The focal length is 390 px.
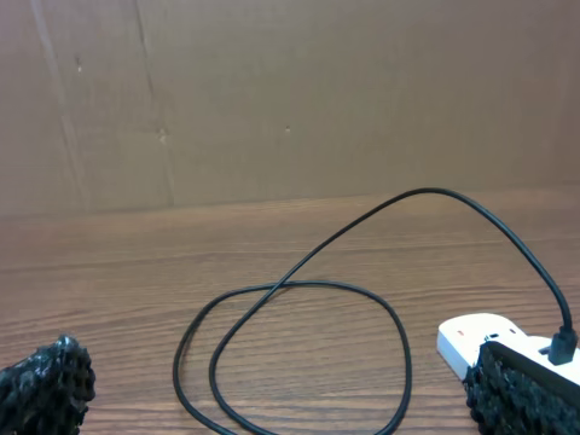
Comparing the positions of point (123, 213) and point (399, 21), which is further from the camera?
point (123, 213)

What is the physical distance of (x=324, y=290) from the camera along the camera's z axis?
0.425 meters

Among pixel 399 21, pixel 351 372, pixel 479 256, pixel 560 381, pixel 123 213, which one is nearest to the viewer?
pixel 560 381

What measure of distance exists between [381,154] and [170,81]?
1.096 feet

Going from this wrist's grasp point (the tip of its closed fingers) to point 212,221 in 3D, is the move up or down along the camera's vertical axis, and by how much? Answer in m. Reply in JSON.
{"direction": "up", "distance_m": 0.028}

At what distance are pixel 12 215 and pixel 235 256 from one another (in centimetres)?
42.8

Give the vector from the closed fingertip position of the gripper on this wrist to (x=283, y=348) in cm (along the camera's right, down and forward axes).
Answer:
(-0.5, 8.4, 25.8)

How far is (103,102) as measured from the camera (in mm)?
575

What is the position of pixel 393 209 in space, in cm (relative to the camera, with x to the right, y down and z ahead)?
(15.5, -1.2, 59.0)

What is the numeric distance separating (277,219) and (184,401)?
327mm

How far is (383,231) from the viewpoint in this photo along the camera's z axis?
1.744 ft

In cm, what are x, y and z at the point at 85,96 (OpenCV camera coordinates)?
(-30.2, -17.9, 57.0)

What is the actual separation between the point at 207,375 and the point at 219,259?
0.600 feet

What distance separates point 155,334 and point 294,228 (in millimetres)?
241

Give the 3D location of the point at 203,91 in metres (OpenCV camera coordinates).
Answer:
(-0.127, -0.185, 0.571)

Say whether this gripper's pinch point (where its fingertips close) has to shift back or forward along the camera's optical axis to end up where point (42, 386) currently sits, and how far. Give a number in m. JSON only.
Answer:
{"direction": "back", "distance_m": 0.020}

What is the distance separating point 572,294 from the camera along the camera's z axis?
15.62 inches

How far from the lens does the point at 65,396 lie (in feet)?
0.273

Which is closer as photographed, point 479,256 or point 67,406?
point 67,406

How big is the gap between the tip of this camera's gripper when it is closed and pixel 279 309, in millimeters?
311

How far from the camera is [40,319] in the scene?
40.6cm

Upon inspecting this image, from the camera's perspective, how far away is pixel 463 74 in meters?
0.567

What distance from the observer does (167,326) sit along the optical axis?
1.267 ft

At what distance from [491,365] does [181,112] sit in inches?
22.44

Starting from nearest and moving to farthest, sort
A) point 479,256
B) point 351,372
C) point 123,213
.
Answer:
point 351,372, point 479,256, point 123,213

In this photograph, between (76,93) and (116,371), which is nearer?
(116,371)

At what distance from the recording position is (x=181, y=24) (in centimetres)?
53.4
